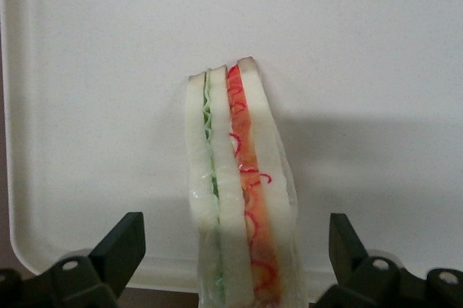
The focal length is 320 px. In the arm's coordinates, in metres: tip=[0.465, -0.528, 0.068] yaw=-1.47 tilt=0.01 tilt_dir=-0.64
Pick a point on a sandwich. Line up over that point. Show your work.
Sandwich: at (236, 186)
Spot straight below the gripper: (239, 217)
Error right in the image ≈ 0.000 m
Error up in the image ≈ 0.021 m
Image right, in the arm's axes = (cos(yaw), sin(yaw)) = (cos(-1.47), sin(-1.47)) = (0.101, -0.995)
Image up, in the arm's axes = (-sin(yaw), cos(yaw)) = (0.995, 0.101)
Move = error right × image right + error up × image up = 0.000 × (0.101, -0.995) + 0.021 × (0.995, 0.101) = (0.021, 0.002) m
Target = tip + move = (0.465, -0.528) + (0.021, 0.002) = (0.486, -0.526) m
Distance to move = √(0.021² + 0.002²) = 0.021 m
Lined up before the move (within 0.02 m)? 0.021 ≥ 0.02, so no
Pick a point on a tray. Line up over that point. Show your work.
Tray: at (391, 39)
Spot straight below the gripper: (239, 217)
Error right in the image ≈ 0.100 m
Error up in the image ≈ 0.094 m
Image right, in the arm's axes = (cos(yaw), sin(yaw)) = (cos(-1.47), sin(-1.47)) = (0.101, -0.995)
Image up, in the arm's axes = (-sin(yaw), cos(yaw)) = (0.995, 0.101)
Move = error right × image right + error up × image up = 0.100 × (0.101, -0.995) + 0.094 × (0.995, 0.101) = (0.104, -0.090) m
Target = tip + move = (0.465, -0.528) + (0.104, -0.090) = (0.569, -0.618) m
Distance to move = √(0.104² + (-0.090)²) = 0.138 m
Lined up before the move (within 0.02 m)? 0.138 ≥ 0.02, so no
